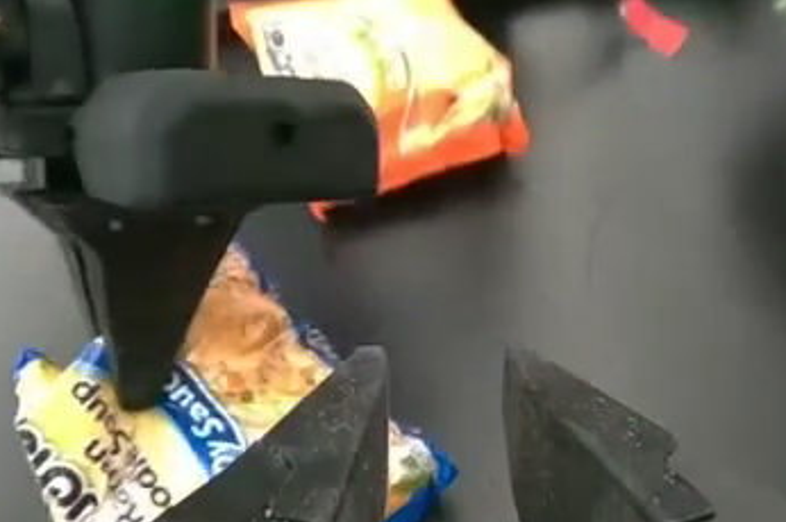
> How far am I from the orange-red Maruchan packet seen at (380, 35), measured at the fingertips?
281 millimetres.
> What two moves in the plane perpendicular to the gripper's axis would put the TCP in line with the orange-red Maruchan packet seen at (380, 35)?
10 millimetres left and 31 millimetres up.
